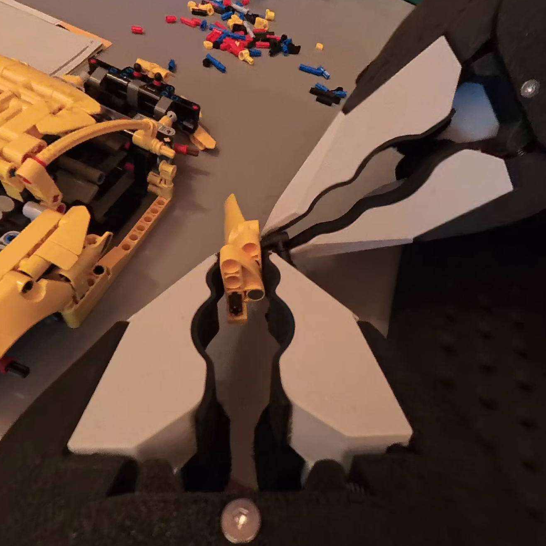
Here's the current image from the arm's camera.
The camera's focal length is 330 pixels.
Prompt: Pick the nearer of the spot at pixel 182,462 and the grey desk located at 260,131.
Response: the spot at pixel 182,462

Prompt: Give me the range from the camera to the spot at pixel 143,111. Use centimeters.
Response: 24.2 cm

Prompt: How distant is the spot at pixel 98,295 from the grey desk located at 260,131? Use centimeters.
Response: 19.6 cm

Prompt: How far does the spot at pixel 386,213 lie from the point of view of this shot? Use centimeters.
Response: 15.1 cm

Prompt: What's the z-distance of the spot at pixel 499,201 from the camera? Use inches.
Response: 5.7 in

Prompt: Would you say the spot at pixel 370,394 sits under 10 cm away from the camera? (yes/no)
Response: yes

